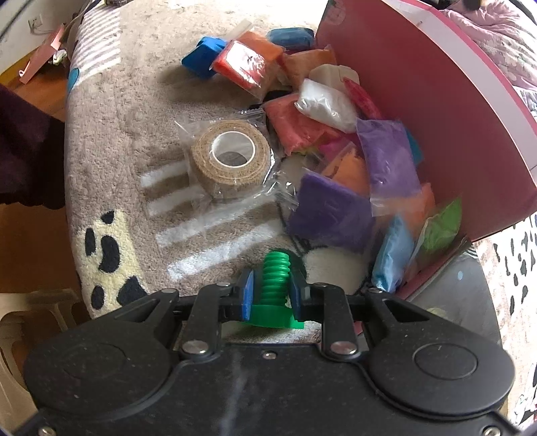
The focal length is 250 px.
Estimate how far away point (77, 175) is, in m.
0.164
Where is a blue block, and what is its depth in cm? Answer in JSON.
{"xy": [203, 57], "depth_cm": 18.6}
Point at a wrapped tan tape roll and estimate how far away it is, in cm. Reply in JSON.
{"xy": [230, 158], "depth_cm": 16.0}
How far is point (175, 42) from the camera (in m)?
0.220
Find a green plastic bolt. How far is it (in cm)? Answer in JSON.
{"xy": [274, 288], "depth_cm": 12.4}
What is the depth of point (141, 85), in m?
0.195
